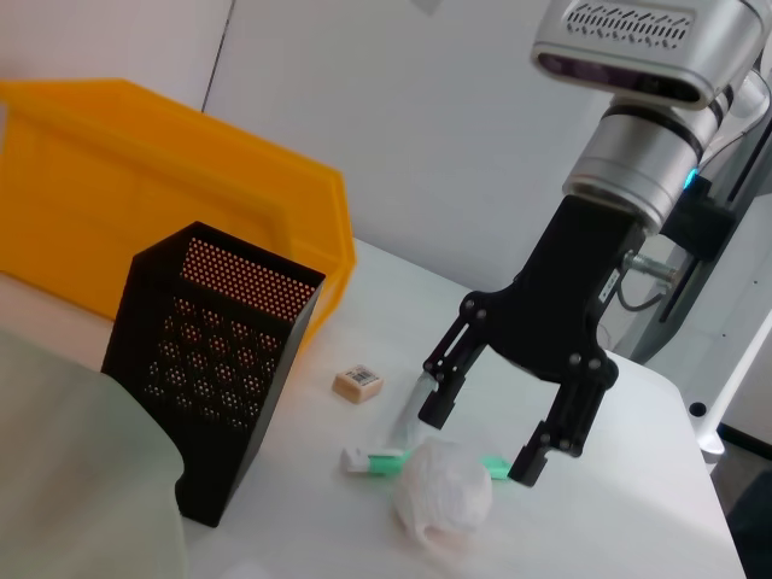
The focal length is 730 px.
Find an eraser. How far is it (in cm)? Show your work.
Location: (357, 385)
Edge pixels: (337, 374), (377, 394)
Apparent size = √((377 − 337)² + (394 − 374)²) = 45 px
Physical size ≈ 3.2 cm
Distance = focal length × physical size / apparent size = 730 × 3.2 / 45 = 51.9 cm
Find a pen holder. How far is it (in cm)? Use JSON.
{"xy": [215, 310], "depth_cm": 30.6}
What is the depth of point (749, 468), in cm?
282.1
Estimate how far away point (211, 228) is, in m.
0.369
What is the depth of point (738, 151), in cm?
191.6
